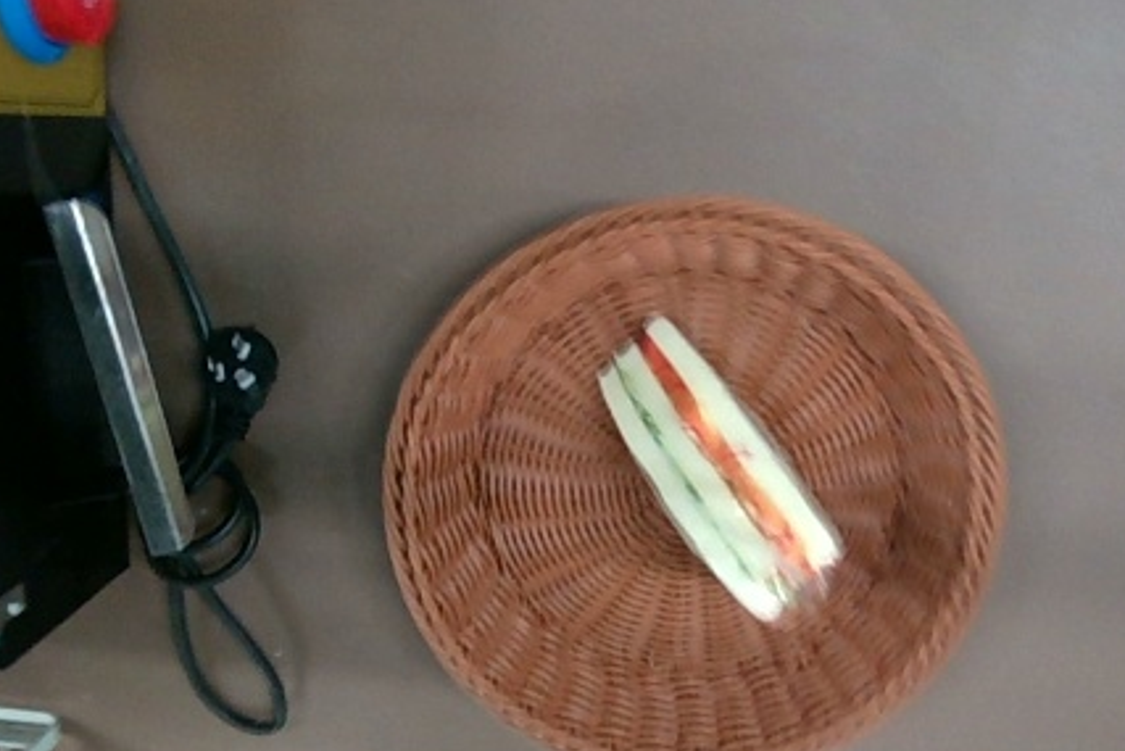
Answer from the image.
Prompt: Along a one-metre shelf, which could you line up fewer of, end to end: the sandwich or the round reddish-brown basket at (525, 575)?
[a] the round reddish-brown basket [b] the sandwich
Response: [a] the round reddish-brown basket

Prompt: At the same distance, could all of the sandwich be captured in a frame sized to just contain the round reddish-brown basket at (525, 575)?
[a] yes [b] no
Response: [a] yes

